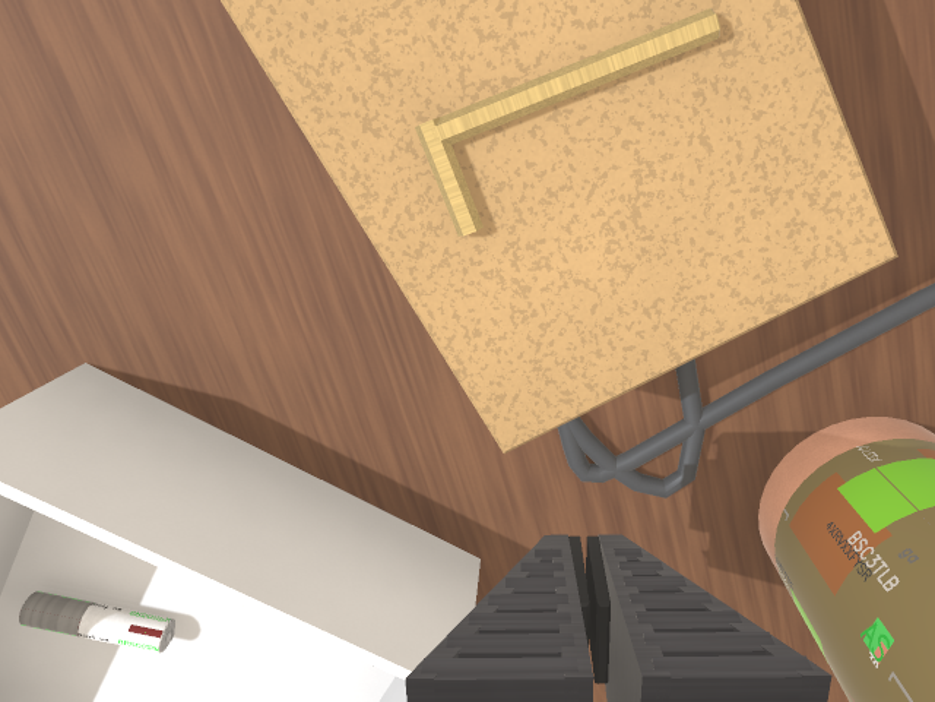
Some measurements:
Query: How far ahead of your fingertips is the battery, counting only the way the gripper faces?
Result: Approximately 6.8 centimetres
Query: left or right for the bin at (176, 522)
Result: Left
Query: If the gripper moves 6 centimetres in the direction it points, is it still short of the spot at (254, 204), or not?
Result: Yes
Query: Compute the displacement from the fingertips to the hex key in the end-effector frame.
Result: Left: 0.7 centimetres, then up: 8.3 centimetres, then forward: 1.6 centimetres
Query: Operator question: is the battery on the right of the gripper?
Result: No
